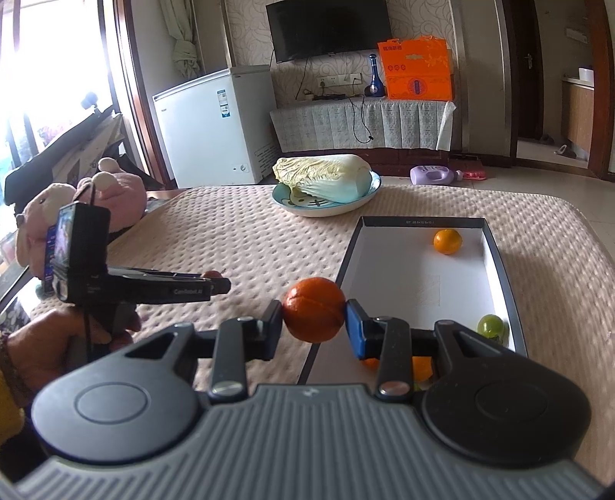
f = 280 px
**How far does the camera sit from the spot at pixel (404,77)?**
~4.7 ft

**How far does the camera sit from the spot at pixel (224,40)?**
~6.5 ft

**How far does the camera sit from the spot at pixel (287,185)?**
~1.8 ft

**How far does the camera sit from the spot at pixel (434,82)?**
~4.4 ft

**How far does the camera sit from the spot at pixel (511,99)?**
~4.8 ft

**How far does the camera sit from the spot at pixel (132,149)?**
~6.7 ft

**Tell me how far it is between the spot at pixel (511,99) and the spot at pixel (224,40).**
~7.7 ft

